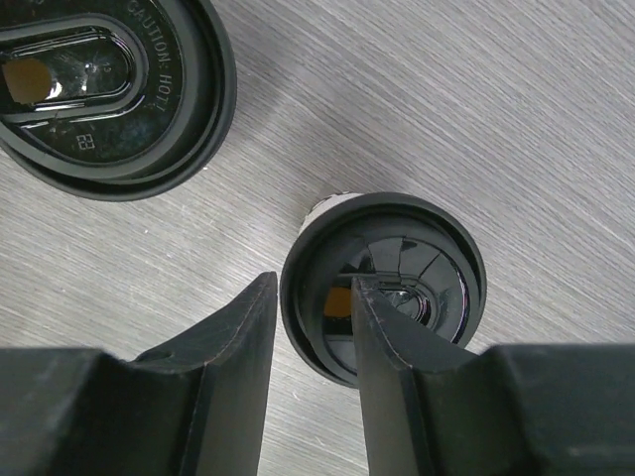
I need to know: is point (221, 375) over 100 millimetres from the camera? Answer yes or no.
no

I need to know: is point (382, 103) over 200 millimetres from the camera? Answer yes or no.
yes

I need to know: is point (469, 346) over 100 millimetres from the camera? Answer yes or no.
yes

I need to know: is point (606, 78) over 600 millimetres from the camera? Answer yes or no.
no

